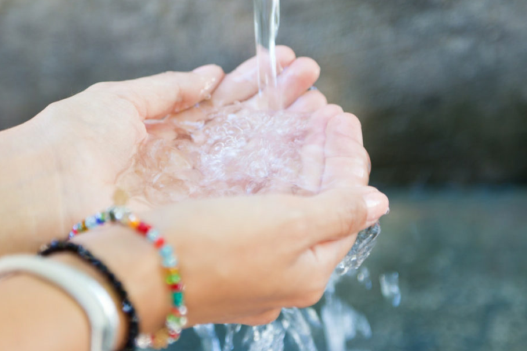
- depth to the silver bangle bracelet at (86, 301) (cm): 33.0
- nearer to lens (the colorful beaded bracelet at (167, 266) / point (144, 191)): colorful beaded bracelet at (167, 266)
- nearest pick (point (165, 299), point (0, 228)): point (165, 299)
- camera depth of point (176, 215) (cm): 37.8
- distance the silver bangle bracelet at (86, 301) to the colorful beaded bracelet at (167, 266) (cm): 4.2
